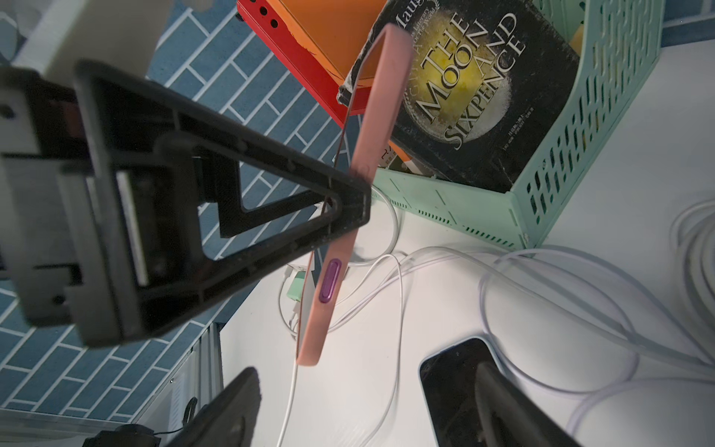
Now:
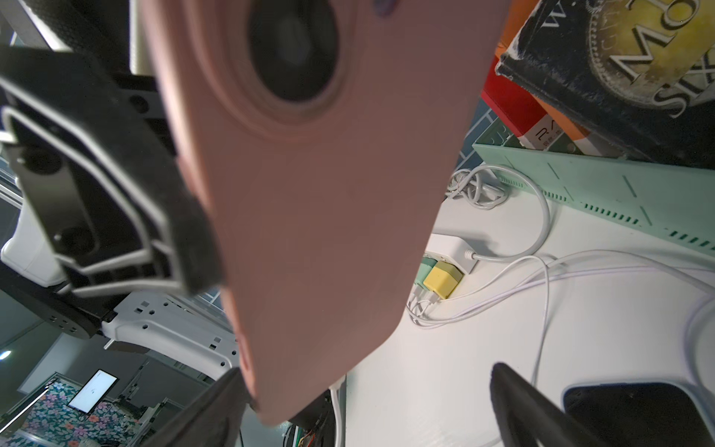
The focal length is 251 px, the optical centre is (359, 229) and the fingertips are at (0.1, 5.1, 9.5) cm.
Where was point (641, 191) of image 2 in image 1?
[447, 201]
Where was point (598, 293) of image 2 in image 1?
[433, 279]
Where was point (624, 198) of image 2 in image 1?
[439, 206]
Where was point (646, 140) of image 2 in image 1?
[444, 165]
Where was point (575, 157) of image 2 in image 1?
[406, 175]
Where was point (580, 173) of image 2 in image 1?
[411, 187]
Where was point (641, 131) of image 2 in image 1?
[441, 158]
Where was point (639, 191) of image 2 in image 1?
[446, 201]
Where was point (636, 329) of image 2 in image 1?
[455, 302]
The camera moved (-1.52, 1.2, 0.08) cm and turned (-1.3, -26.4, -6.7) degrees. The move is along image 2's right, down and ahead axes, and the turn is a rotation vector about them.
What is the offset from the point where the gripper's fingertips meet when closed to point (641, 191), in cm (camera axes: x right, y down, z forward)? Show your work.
Same point in image 1: (447, 201)
Lens distortion: small
Corrected for the turn = (447, 201) rotated by (1.3, 26.4, 6.7) degrees = (621, 207)
Parallax in x = 621 − 641 = -20 px
Pixels from centre = 621 − 359 = 262 px
Depth = (focal length × move right − pixels from centre × move ahead) ÷ parallax = (251 × (-1.52) − 262 × 0.08) ÷ (-20) = (-381.52 − 20.96) ÷ (-20) = -402.48 ÷ (-20) = 20.1 cm
Right of the camera ≈ 22.7 cm
Down from the camera ≈ -2.9 cm
Offset = (right, down, depth) − fingertips = (22.7, -2.9, 20.1) − (0.1, 5.1, 9.5) = (22.6, -8.0, 10.6) cm
Between the fingers? no
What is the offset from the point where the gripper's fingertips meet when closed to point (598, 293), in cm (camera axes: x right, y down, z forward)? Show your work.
Same point in image 1: (433, 279)
Lens distortion: small
Corrected for the turn = (433, 279) rotated by (1.3, 26.4, 6.7) degrees = (581, 306)
Parallax in x = 581 − 598 = -17 px
Pixels from centre = 581 − 359 = 222 px
Depth = (focal length × move right − pixels from centre × move ahead) ÷ parallax = (251 × (-1.52) − 222 × 0.08) ÷ (-17) = (-381.52 − 17.76) ÷ (-17) = -399.28 ÷ (-17) = 23.5 cm
Right of the camera ≈ 22.5 cm
Down from the camera ≈ 5.5 cm
Offset = (right, down, depth) − fingertips = (22.5, 5.5, 23.5) − (0.1, 5.1, 9.5) = (22.4, 0.4, 14.0) cm
Between the fingers? no
